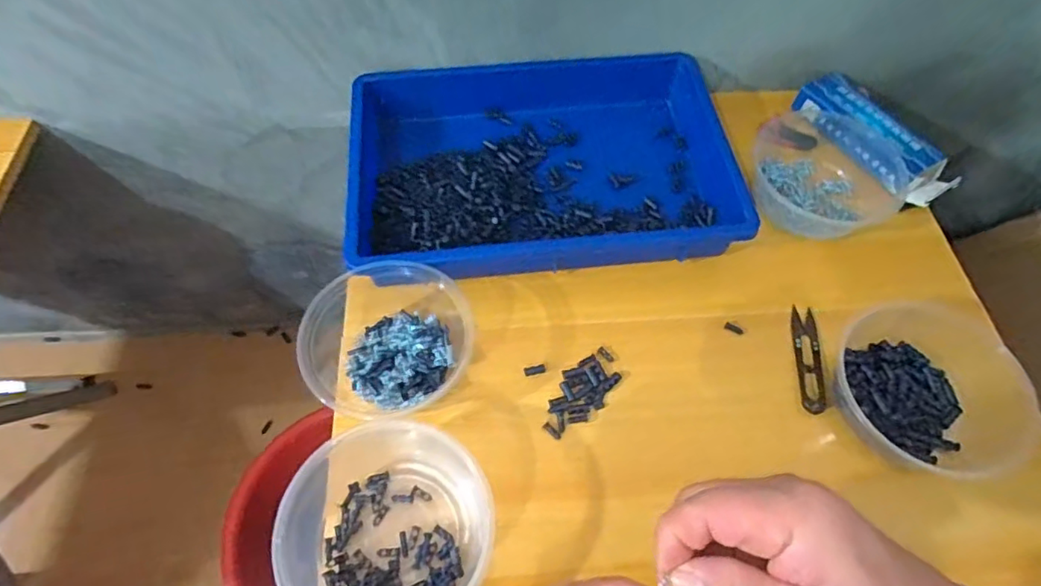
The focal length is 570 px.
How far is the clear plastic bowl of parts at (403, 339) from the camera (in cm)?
48.1
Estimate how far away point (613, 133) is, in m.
0.54
